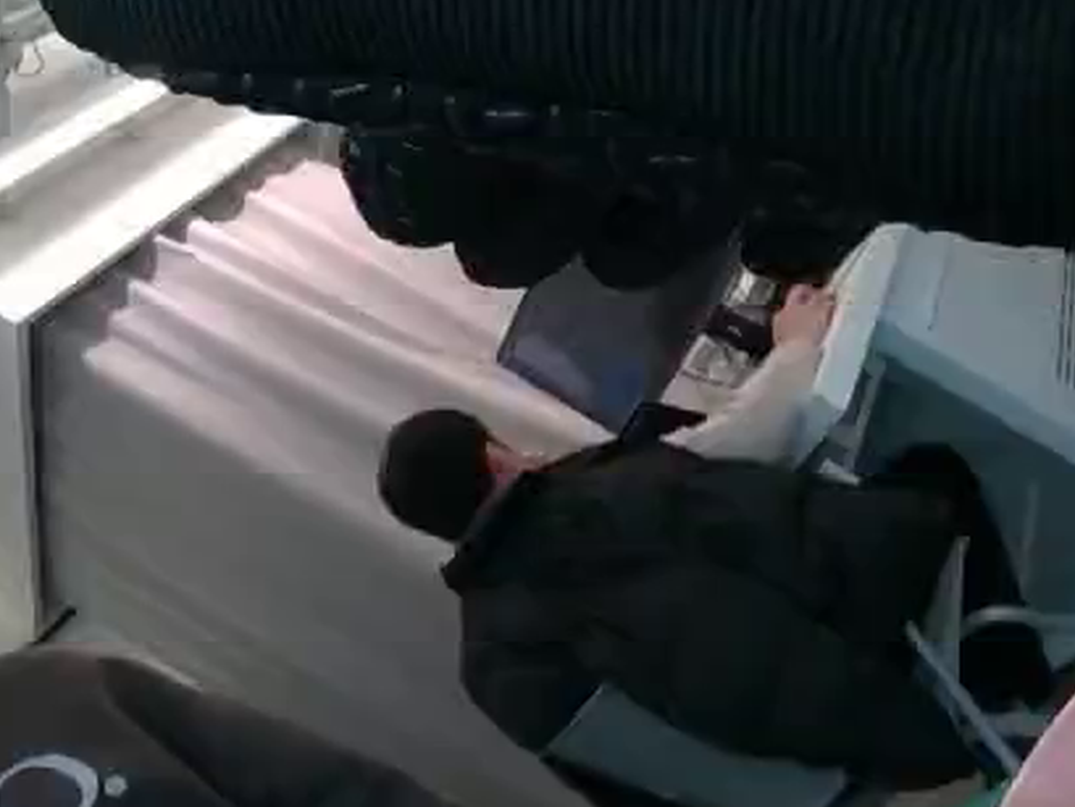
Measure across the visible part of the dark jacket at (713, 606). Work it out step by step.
Actual span ≈ 30.8 cm
Edge pixels: (701, 735), (728, 463)
Apparent span = √((728 - 701)² + (735 - 463)²) = 273 px
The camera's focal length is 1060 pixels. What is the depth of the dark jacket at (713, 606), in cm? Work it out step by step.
Depth = focal length · actual span / apparent span = 1060 · 30.8 / 273 = 119.6 cm
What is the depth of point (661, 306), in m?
1.935
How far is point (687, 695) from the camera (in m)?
1.164
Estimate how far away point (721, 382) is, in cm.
195.9
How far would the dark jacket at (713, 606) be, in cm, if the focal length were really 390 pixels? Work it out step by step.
Depth = focal length · actual span / apparent span = 390 · 30.8 / 273 = 44.0 cm
